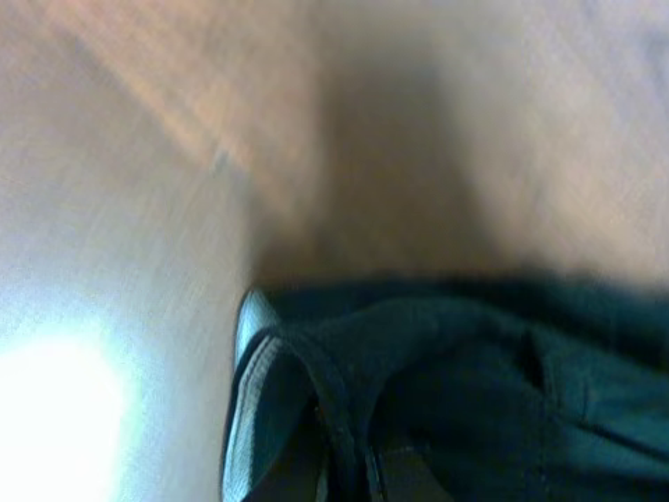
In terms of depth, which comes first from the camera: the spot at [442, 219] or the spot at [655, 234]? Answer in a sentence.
The spot at [442, 219] is the nearer one.
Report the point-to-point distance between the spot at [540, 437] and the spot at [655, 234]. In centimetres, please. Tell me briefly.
15.5 centimetres
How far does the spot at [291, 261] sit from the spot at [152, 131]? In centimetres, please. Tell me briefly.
Roughly 8.3 centimetres in a straight line.
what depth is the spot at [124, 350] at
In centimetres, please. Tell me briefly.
Close to 18.8 centimetres.
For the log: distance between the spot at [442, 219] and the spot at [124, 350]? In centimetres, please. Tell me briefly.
Approximately 16.1 centimetres.
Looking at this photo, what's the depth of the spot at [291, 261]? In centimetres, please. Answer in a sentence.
The camera is 21.1 centimetres from the spot at [291, 261].
